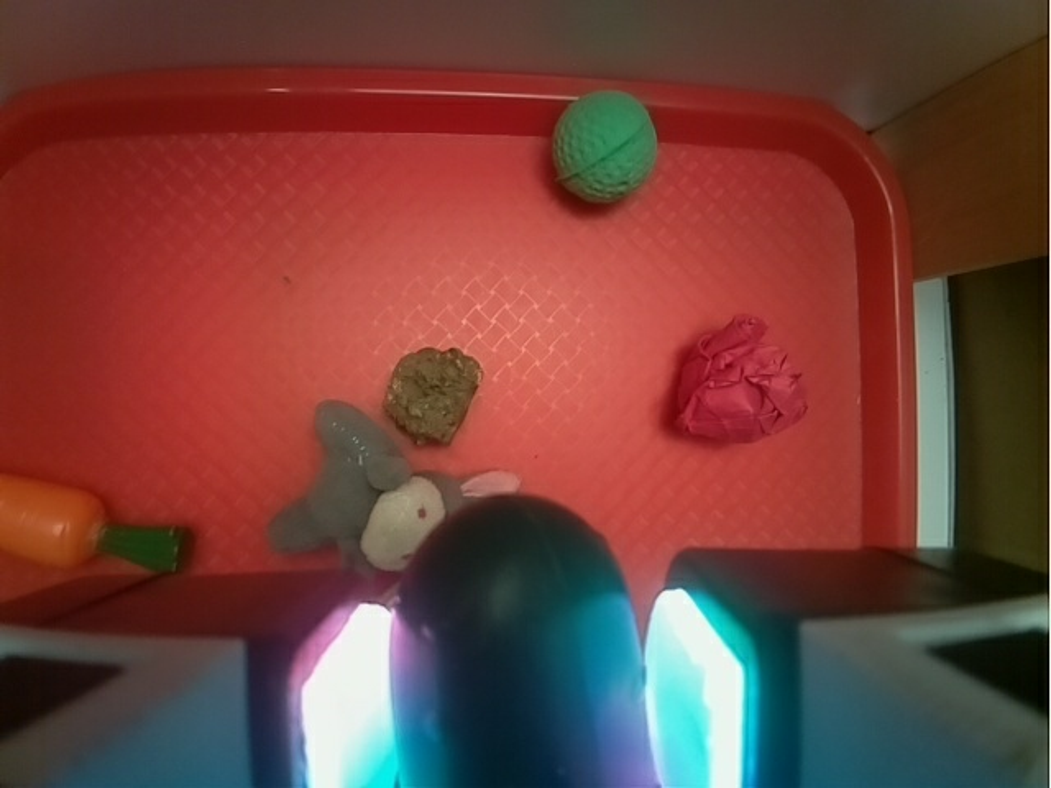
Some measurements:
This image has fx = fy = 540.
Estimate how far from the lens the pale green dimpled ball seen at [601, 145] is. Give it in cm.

18.6 cm

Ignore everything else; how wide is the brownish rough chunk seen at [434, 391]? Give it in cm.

2.9 cm

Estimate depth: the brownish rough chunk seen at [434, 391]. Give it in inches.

7.5 in

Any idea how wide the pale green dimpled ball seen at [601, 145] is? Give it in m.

0.038 m

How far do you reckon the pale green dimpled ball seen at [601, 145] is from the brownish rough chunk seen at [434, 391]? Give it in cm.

10.4 cm

